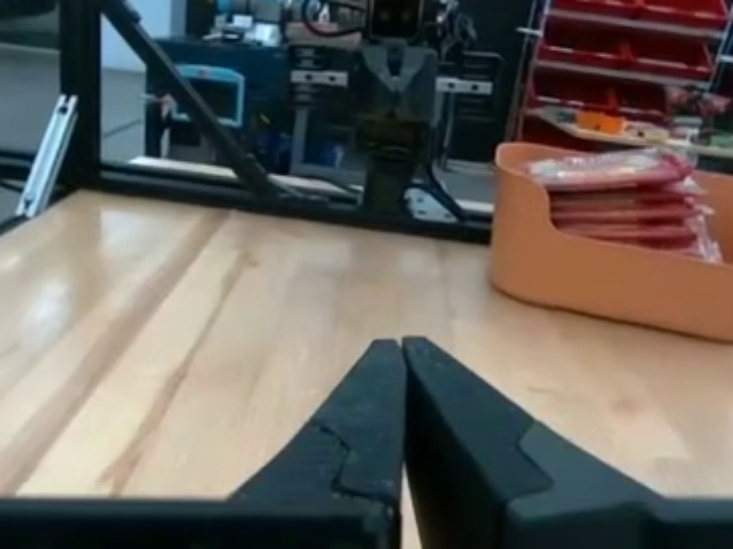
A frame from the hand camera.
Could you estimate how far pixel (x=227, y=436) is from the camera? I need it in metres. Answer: 0.332 m
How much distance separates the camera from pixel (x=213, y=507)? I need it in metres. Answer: 0.035 m
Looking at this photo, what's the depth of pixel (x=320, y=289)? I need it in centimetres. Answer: 49.3 cm
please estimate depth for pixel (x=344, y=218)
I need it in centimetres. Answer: 62.2 cm
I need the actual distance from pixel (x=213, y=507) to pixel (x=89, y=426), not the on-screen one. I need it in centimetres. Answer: 31.9 cm
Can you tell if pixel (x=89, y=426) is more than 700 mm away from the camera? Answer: nope
